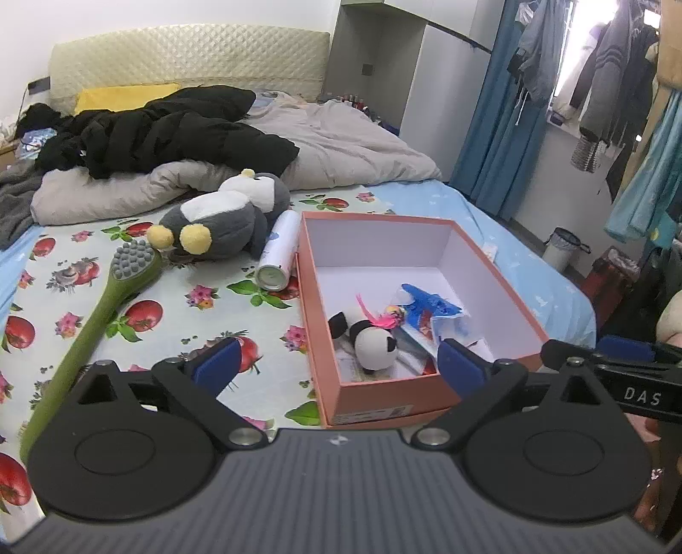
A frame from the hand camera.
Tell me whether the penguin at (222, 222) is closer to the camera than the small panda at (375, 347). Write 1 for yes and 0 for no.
0

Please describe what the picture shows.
A black robotic gripper is positioned before a bed with a floral and fruit-patterned cover, on which lie an open box of small items, a grey and white plush toy, a white cylindrical item, a long green object with a bumpy head and rumpled bedding, with hanging clothes to the right.

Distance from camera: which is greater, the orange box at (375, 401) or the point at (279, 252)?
point at (279, 252)

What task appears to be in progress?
Possibly sorting items into or out of a box.

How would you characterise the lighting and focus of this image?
The scene is brightly lit and largely in focus, with an overexposed window at the upper right.

